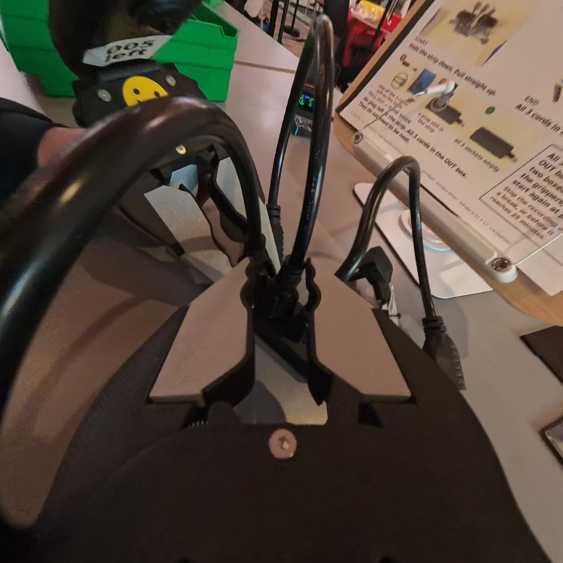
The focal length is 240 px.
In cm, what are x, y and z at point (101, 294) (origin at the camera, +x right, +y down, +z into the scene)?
(-14.3, 1.1, 18.7)

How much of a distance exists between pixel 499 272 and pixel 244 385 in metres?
0.23

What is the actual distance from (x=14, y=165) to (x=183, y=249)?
147 mm

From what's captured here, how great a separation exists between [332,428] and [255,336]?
0.15m

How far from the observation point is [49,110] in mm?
298

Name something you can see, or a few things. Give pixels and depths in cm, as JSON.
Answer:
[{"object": "instruction board", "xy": [456, 122], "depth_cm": 22.9}, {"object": "desk", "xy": [502, 365], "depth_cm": 25.4}, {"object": "power strip", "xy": [283, 344], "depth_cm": 19.1}]

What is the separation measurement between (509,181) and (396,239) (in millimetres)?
135

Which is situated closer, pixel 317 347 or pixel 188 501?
pixel 188 501

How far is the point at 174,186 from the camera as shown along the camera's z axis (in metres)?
0.16

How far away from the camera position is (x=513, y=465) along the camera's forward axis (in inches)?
7.67

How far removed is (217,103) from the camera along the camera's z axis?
1.445ft

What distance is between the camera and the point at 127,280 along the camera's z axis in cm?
20.0

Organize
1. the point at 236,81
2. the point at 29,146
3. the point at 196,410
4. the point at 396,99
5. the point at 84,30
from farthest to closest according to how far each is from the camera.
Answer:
the point at 236,81
the point at 396,99
the point at 29,146
the point at 84,30
the point at 196,410

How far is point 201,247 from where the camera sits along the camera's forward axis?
0.16 m

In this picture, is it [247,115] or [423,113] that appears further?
[247,115]

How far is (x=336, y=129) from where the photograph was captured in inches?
11.97

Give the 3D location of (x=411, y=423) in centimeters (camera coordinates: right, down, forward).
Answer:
(3.1, 3.4, 5.7)

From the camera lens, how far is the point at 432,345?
0.21 metres
